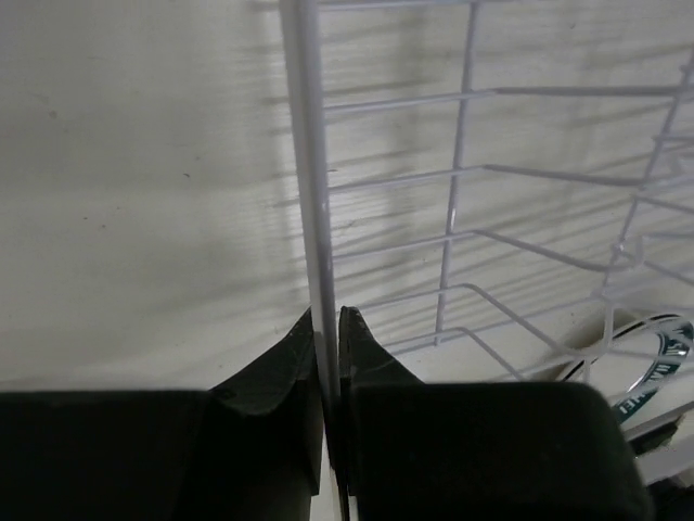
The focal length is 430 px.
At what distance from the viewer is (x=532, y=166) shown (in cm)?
22.2

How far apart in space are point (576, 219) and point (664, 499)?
0.507 meters

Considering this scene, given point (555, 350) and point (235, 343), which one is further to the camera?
point (555, 350)

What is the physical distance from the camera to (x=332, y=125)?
16.7cm

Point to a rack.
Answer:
(309, 163)

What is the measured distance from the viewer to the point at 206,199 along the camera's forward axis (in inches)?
6.48

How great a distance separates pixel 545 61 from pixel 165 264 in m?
0.188

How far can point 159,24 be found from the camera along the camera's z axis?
0.128 m

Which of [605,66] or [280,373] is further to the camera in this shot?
[605,66]

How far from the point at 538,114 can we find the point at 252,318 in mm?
171

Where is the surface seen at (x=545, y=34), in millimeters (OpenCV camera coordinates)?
(85, -100, 181)

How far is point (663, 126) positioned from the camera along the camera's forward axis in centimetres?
24.4

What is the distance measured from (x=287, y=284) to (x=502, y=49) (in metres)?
0.140

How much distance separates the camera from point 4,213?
14.0 centimetres

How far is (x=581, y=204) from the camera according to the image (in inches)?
10.08

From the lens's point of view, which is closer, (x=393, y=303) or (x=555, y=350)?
(x=393, y=303)

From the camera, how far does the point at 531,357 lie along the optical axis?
340 mm

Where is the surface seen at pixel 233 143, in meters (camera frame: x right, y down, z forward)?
(-0.043, -0.045, 0.156)
